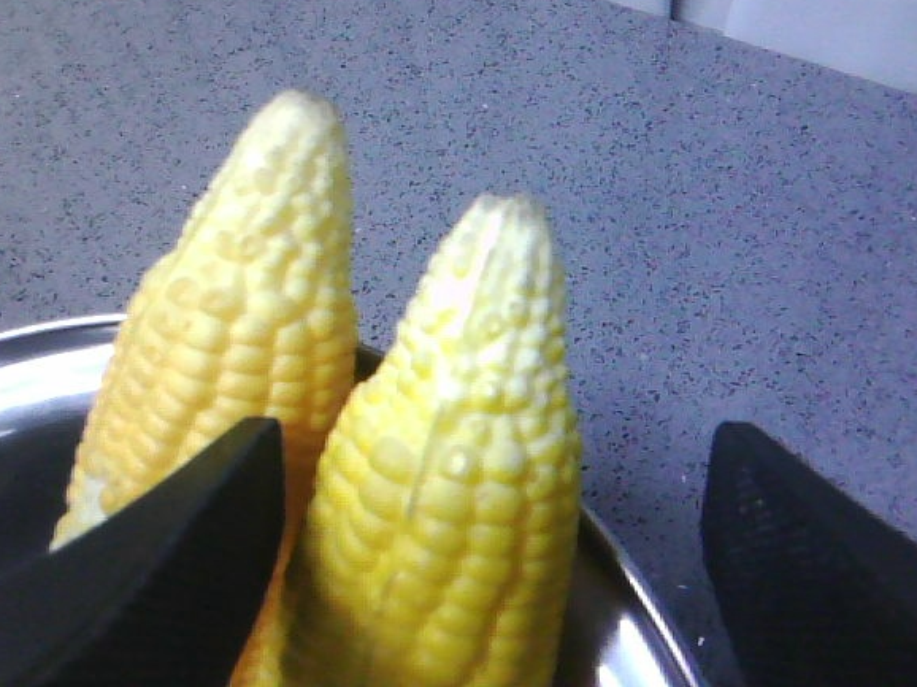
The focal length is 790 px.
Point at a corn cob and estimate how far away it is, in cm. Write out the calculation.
Location: (429, 571)
Endpoints: (334, 431), (578, 474)
Span in pixels = sqrt((578 - 334)**2 + (474 - 431)**2) = 248 px
True span ~ 3.6 cm
Depth = focal length * true span / span in pixels = 790 * 3.6 / 248 = 11.5 cm
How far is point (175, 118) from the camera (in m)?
0.429
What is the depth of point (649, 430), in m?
0.305
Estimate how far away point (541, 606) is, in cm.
11.4
